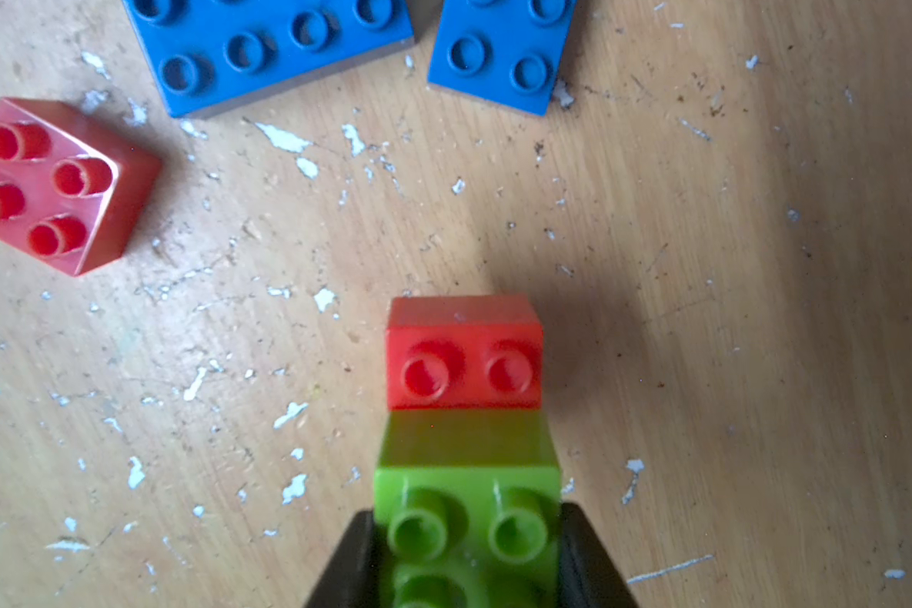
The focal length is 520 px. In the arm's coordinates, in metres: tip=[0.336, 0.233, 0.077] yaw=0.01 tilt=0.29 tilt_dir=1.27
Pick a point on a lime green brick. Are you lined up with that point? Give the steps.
Lime green brick: at (469, 468)
Spot straight below the gripper: (453, 537)
Gap right in the picture ~ 0.001 m
Gap up in the picture ~ 0.021 m
Picture right, in the arm's axes = (cos(yaw), sin(yaw)) = (cos(0.01), sin(0.01)) = (1.000, 0.010)
Picture up, in the arm's axes = (-sin(yaw), cos(yaw)) = (-0.010, 1.000)
Move = gap right * picture right + gap up * picture up = 0.001 * (1.000, 0.010) + 0.021 * (-0.010, 1.000) = (0.001, 0.021) m
New position = tip + move = (0.336, 0.233) + (0.001, 0.021) = (0.337, 0.254) m
Length of the move = sqrt(0.001**2 + 0.021**2) = 0.021 m
Lined up (within 0.02 m)? 0.021 >= 0.02, so no
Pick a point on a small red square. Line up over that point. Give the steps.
Small red square: at (59, 182)
Spot straight below the gripper: (453, 537)
Gap right in the picture ~ -0.091 m
Gap up in the picture ~ 0.057 m
Picture right, in the arm's axes = (cos(yaw), sin(yaw)) = (cos(0.01), sin(0.01)) = (1.000, 0.010)
Picture up, in the arm's axes = (-sin(yaw), cos(yaw)) = (-0.010, 1.000)
Move = gap right * picture right + gap up * picture up = -0.091 * (1.000, 0.010) + 0.057 * (-0.010, 1.000) = (-0.092, 0.056) m
New position = tip + move = (0.336, 0.233) + (-0.092, 0.056) = (0.244, 0.289) m
Length of the move = sqrt((-0.092)**2 + 0.056**2) = 0.108 m
Already lined up (within 0.02 m)? 0.108 >= 0.02, so no
